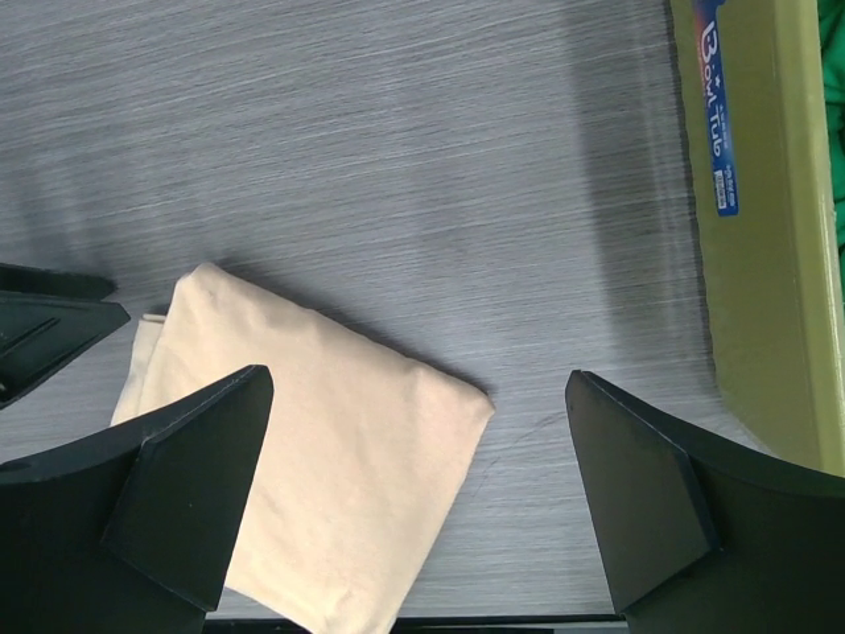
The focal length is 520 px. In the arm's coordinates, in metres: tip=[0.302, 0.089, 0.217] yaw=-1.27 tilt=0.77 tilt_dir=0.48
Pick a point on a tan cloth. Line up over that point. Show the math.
Tan cloth: at (374, 435)
Where the gripper would land: (471, 308)
Error right in the picture ≈ -0.060 m
Error up in the picture ≈ -0.082 m
Picture right, in the arm's axes = (cos(yaw), sin(yaw)) = (cos(-1.27), sin(-1.27)) = (0.296, -0.955)
Picture up, in the arm's axes = (-sin(yaw), cos(yaw)) = (0.955, 0.296)
Move = error right × picture right + error up × picture up = -0.060 × (0.296, -0.955) + (-0.082) × (0.955, 0.296) = (-0.096, 0.033) m
Target = tip + move = (0.302, 0.089) + (-0.096, 0.033) = (0.206, 0.122) m
Distance to move = √((-0.096)² + 0.033²) = 0.102 m
Lined up already (within 0.02 m)? 0.102 ≥ 0.02, so no
